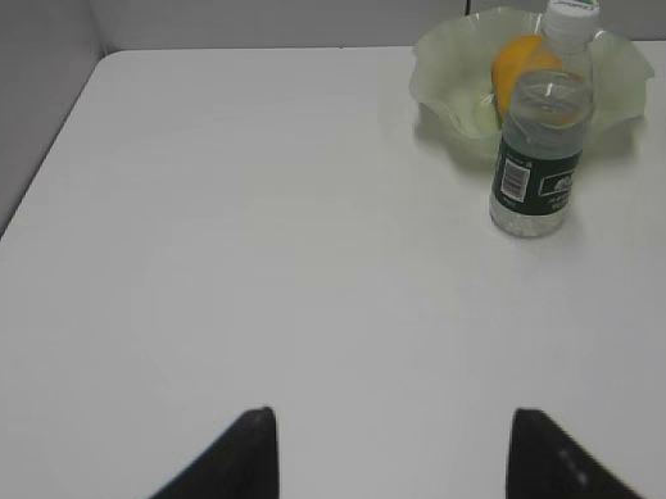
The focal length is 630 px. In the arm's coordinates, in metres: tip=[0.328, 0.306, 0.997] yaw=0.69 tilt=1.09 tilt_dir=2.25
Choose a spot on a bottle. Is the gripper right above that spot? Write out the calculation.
Bottle: at (543, 143)
Spot straight below the gripper: below the image
Gap right in the image ≈ 0.108 m
Gap up in the image ≈ 0.300 m
Image right, in the arm's axes = (cos(yaw), sin(yaw)) = (cos(0.69), sin(0.69)) = (0.771, 0.637)
Image up, in the arm's axes = (-sin(yaw), cos(yaw)) = (-0.637, 0.771)
Move = gap right * image right + gap up * image up = 0.108 * (0.771, 0.637) + 0.300 * (-0.637, 0.771) = (-0.108, 0.300) m
Target = tip + move = (0.328, 0.306) + (-0.108, 0.300) = (0.220, 0.606) m
Distance to move = sqrt((-0.108)^2 + 0.300^2) = 0.319 m
Lined up (within 0.02 m)? 0.319 >= 0.02, so no
